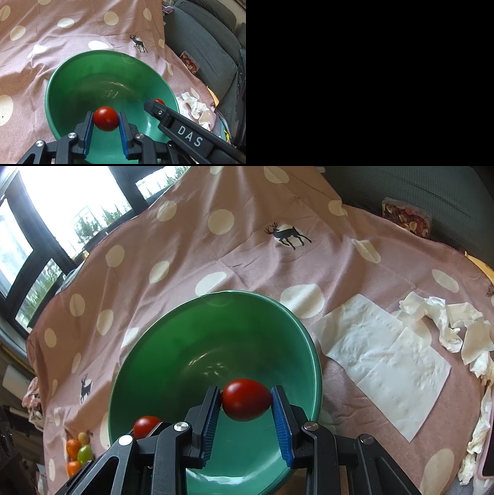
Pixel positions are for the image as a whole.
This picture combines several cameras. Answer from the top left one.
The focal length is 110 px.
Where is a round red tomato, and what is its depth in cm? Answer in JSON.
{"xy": [106, 120], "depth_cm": 10.2}
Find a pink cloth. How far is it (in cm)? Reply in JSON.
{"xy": [53, 33], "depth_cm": 31.6}
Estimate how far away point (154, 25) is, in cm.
46.4
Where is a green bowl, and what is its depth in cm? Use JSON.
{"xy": [89, 81], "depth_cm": 22.4}
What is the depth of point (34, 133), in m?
0.13
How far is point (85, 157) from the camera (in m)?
0.06
